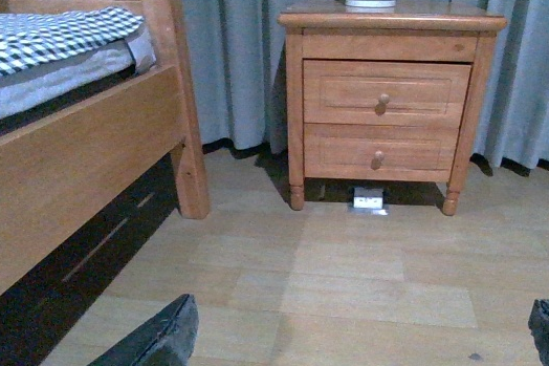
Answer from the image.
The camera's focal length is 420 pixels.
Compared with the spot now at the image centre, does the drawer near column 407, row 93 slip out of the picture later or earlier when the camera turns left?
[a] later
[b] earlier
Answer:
b
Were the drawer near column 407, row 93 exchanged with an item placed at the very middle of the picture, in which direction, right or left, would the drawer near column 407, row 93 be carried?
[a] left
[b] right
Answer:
a
